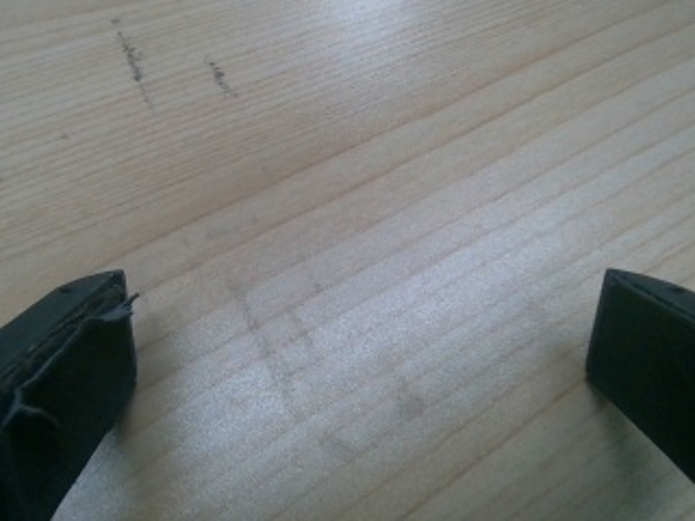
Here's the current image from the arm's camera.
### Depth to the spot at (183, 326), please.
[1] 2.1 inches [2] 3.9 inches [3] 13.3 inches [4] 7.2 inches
[2] 3.9 inches

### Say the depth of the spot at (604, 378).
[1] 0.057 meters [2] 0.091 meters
[2] 0.091 meters

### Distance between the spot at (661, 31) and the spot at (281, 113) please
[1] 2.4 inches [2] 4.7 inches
[2] 4.7 inches

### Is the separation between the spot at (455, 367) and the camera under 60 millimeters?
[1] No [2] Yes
[1] No

